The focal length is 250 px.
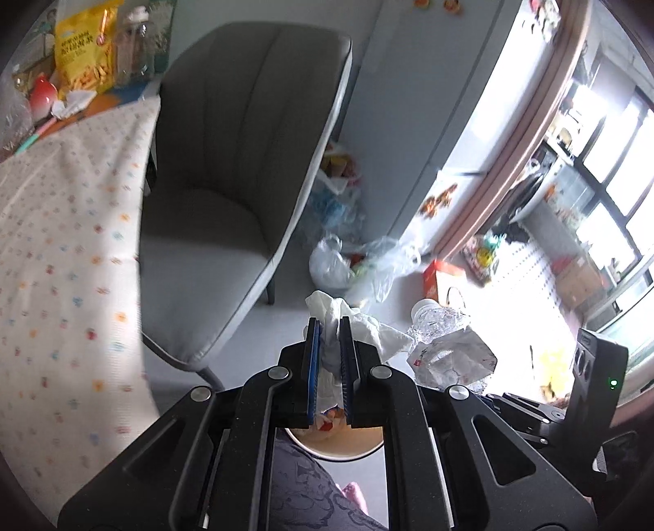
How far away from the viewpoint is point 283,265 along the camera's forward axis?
104.9 cm

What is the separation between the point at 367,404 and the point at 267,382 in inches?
1.27

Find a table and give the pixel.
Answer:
[61, 245]

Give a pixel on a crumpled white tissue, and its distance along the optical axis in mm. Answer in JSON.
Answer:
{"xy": [333, 309], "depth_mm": 127}

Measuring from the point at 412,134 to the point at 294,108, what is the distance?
49.5 cm

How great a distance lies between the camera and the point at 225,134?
50.6 cm

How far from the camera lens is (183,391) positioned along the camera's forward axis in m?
0.65

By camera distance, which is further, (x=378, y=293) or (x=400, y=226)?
(x=400, y=226)

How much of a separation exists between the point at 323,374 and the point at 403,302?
1.04 metres

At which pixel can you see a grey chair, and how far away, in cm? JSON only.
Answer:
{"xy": [245, 163], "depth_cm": 53.3}

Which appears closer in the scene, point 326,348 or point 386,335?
point 326,348

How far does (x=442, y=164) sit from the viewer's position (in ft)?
2.22

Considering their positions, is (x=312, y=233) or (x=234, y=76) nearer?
(x=234, y=76)

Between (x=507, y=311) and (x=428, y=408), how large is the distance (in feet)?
5.32

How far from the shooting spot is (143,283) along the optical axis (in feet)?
1.34

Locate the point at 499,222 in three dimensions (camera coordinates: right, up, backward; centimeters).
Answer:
(127.3, 28.9, -152.0)

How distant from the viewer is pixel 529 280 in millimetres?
1507

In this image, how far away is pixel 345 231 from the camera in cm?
99.2

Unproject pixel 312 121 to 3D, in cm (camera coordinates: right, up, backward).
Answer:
(-2.5, 23.8, -37.8)

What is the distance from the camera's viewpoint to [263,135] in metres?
0.48

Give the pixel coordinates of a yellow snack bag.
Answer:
(84,45)
